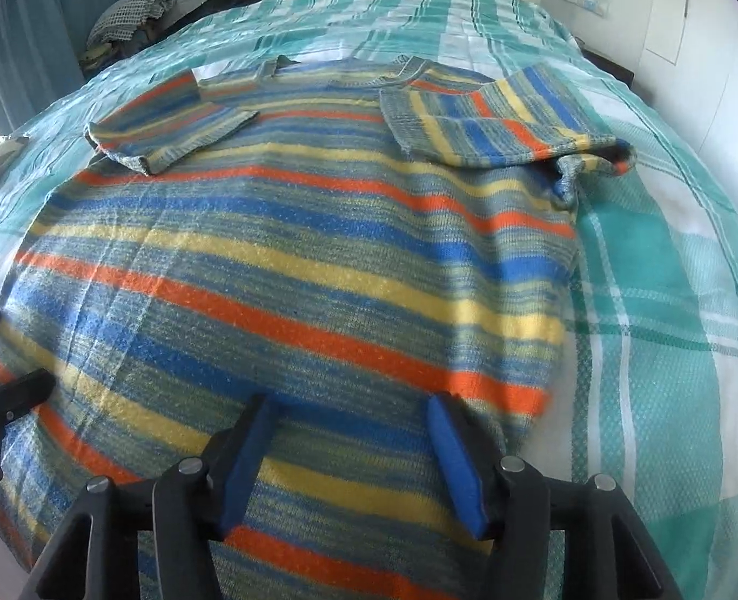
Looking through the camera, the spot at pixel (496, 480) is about 6.9 cm away.
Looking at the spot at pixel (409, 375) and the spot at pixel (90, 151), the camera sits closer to the spot at pixel (409, 375).
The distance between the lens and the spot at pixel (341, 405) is 10.7 cm.
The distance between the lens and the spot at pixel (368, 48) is 34.0 cm.
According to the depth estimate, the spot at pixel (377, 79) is 27.0 cm from the camera.
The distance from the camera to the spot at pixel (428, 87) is 25.9 cm.
